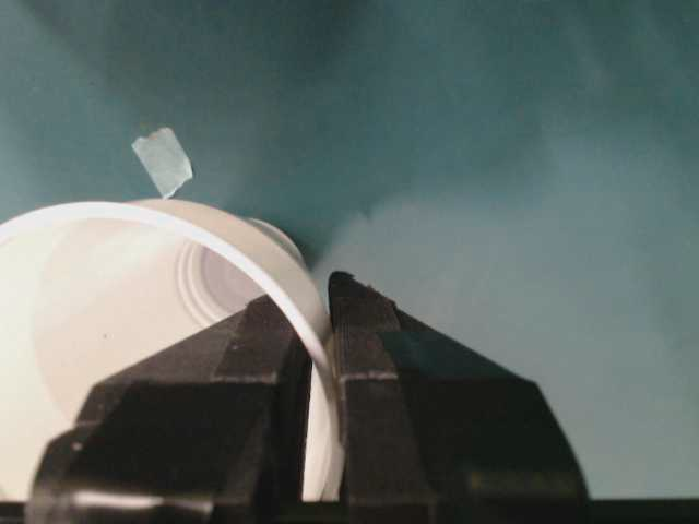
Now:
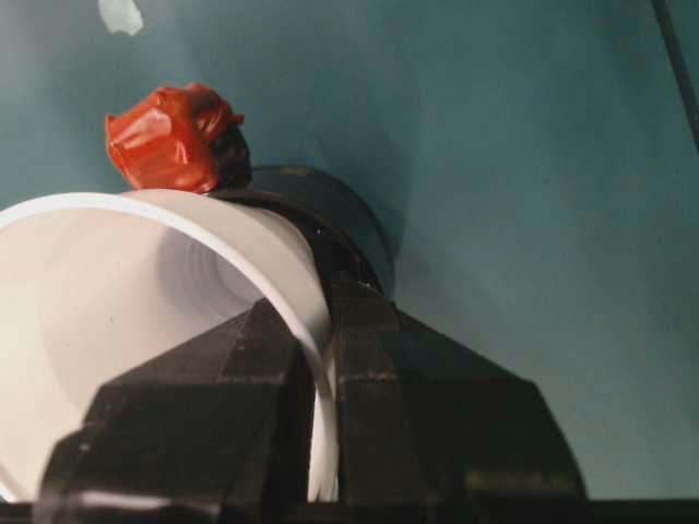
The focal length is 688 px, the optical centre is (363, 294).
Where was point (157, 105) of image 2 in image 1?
out of view
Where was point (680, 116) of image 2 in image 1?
out of view
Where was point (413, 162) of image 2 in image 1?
out of view
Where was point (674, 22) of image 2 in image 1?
out of view
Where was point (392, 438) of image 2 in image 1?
on the gripper
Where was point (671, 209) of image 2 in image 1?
out of view
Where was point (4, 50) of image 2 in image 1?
out of view
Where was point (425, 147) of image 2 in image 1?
out of view
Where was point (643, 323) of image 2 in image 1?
out of view
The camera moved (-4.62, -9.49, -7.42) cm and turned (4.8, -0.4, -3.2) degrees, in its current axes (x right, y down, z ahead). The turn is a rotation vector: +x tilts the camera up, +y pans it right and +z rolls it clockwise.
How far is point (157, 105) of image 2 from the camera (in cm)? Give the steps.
In image 1: out of view, so can't triangulate
Estimated depth ≈ 15.4 cm
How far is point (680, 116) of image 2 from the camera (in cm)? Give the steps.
In image 1: out of view, so can't triangulate
Estimated depth ≈ 21.2 cm
